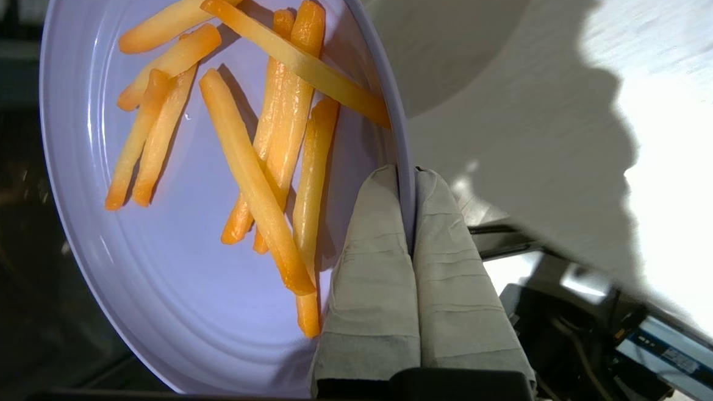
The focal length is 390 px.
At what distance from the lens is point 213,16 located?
0.546 feet

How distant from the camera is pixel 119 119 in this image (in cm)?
21.1

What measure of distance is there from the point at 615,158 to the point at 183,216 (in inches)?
9.16

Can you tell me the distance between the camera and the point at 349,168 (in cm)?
15.6

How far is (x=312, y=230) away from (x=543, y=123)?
0.15 m

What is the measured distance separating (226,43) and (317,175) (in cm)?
7.2

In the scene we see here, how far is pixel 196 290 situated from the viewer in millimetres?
202

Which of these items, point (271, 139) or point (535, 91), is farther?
point (535, 91)

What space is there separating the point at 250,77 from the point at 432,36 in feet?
0.40

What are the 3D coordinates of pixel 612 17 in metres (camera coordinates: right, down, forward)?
(0.133, -0.095, 0.200)

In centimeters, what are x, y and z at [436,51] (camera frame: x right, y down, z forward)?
(4.8, -9.1, 23.8)

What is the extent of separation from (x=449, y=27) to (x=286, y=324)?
0.19 m

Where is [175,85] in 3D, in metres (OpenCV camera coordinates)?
(-0.083, -0.053, 0.182)

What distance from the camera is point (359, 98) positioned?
0.14 metres

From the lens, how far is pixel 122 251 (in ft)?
0.69

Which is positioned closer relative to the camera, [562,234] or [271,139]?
[271,139]

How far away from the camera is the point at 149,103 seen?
181 millimetres

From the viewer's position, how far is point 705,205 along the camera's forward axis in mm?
203

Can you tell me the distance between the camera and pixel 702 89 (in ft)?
0.63

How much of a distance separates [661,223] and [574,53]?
4.17 inches

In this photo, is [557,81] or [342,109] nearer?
[342,109]
